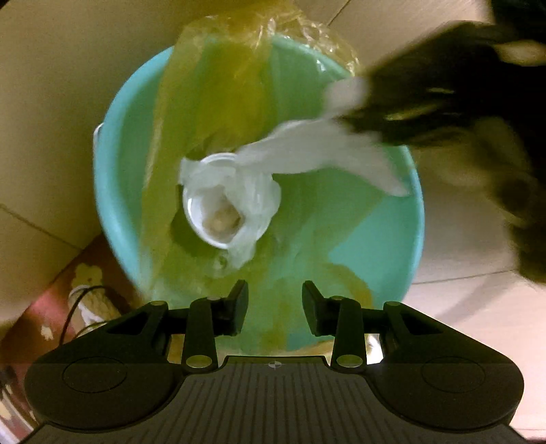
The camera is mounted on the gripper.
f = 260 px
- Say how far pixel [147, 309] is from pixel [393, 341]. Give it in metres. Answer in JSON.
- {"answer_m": 0.09}
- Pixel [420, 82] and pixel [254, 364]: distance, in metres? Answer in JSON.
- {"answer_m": 0.11}
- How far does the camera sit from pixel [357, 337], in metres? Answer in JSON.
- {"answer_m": 0.07}
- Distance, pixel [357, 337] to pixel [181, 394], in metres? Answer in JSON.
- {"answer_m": 0.05}
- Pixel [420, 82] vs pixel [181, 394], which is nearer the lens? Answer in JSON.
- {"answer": "pixel [181, 394]"}
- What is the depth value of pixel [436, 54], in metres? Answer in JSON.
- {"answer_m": 0.07}
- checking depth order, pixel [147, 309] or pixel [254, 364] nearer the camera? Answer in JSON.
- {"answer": "pixel [254, 364]"}
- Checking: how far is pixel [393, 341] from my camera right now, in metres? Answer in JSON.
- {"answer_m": 0.07}
